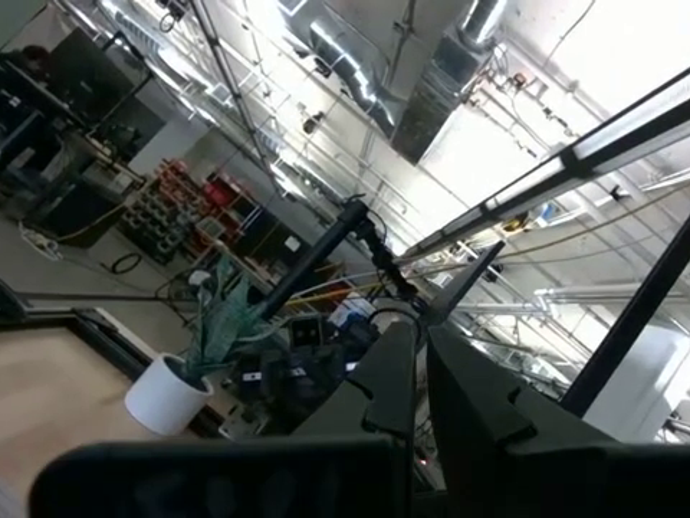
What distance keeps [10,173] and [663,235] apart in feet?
17.13

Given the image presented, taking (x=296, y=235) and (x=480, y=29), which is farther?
(x=296, y=235)

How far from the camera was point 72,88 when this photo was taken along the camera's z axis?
436.8 centimetres

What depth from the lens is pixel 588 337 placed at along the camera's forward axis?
427.9 cm

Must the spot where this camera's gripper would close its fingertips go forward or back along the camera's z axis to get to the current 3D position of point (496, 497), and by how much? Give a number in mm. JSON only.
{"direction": "back", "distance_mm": 48}

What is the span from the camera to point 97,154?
4.42 m

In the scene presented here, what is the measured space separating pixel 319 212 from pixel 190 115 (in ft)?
5.59

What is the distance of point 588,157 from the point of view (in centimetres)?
252.8

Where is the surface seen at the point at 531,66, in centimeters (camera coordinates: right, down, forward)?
(112.8, -116.3, 273.1)

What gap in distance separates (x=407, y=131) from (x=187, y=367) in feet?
11.36

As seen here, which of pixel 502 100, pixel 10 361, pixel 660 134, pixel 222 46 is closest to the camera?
pixel 10 361

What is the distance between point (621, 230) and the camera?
10.920ft

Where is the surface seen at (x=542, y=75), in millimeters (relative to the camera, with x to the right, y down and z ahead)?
(1194, -1108, 2718)

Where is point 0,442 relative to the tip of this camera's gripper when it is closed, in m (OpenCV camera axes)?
(-0.346, 0.155, 0.357)

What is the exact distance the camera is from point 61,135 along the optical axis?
4353 mm

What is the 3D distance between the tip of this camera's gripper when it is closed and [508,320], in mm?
5032

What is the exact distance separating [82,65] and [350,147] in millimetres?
2564

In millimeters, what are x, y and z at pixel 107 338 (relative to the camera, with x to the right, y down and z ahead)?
(-410, 138, 836)

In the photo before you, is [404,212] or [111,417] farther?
[404,212]

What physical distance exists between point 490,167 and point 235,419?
3417mm

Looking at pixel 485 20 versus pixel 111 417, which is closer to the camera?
pixel 111 417

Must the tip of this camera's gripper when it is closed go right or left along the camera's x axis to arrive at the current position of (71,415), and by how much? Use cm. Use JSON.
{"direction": "left", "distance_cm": 35.0}

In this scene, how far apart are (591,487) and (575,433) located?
0.070 ft

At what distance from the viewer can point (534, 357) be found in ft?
15.42

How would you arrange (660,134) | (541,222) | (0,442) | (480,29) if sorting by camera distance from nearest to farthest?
(0,442) < (660,134) < (480,29) < (541,222)

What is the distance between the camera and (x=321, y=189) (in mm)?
5118

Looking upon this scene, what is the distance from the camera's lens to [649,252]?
324.1 centimetres
